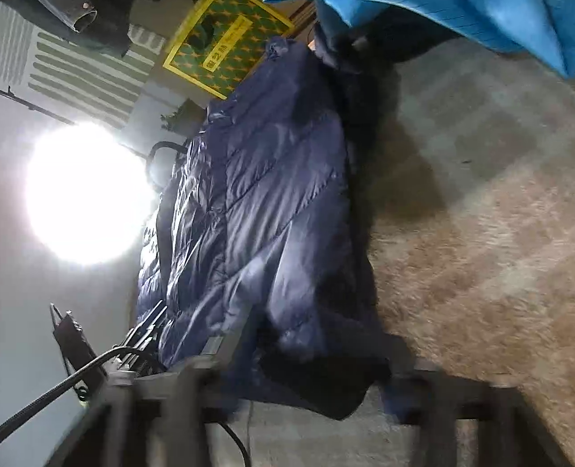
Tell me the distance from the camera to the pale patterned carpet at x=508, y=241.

around 8.2 cm

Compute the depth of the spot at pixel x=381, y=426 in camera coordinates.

around 9.6 cm

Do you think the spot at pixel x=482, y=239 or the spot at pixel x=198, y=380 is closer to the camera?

the spot at pixel x=198, y=380

